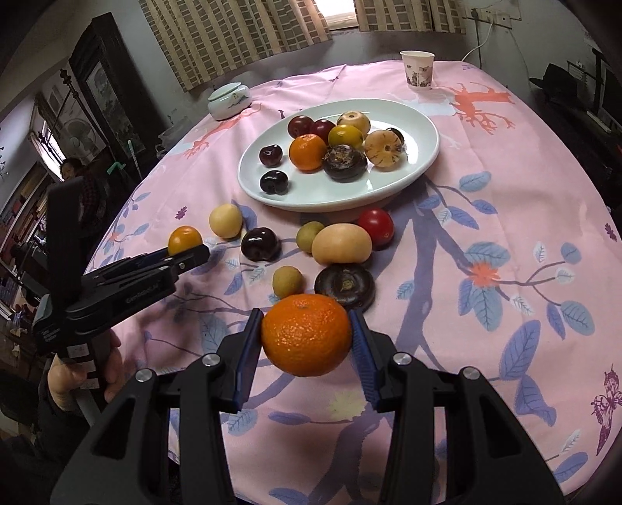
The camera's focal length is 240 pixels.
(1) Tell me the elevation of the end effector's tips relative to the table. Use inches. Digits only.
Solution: 1.8
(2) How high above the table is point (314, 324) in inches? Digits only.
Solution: 2.7
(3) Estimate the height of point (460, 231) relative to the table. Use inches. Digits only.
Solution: 0.0
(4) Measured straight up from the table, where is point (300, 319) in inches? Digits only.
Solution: 2.7
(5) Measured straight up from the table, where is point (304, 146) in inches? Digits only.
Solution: 1.4
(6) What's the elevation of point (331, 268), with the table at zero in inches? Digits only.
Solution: 0.7
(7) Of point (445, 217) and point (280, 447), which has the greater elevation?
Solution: point (280, 447)
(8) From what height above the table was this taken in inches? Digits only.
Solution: 6.5
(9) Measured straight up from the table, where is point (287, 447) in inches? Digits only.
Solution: 1.0
